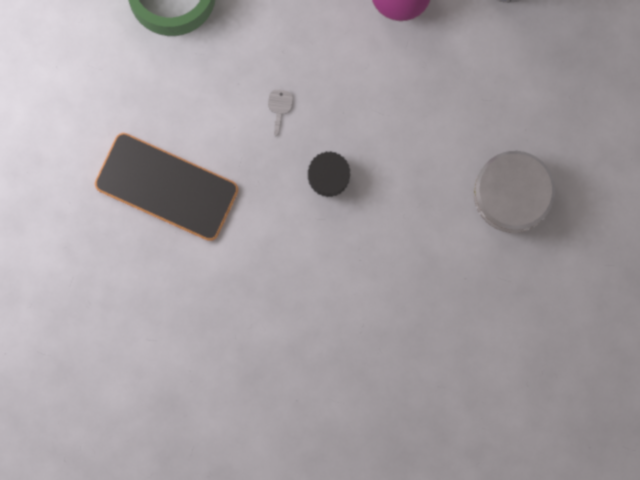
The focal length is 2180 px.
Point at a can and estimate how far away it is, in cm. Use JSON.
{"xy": [514, 191], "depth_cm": 231.2}
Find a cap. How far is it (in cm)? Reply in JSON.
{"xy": [328, 174], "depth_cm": 232.0}
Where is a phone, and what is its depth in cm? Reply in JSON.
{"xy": [166, 186], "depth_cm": 233.7}
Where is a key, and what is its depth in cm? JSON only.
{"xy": [279, 105], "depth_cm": 235.4}
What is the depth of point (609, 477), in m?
2.310
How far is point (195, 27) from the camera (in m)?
2.358
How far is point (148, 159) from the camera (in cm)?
234.1
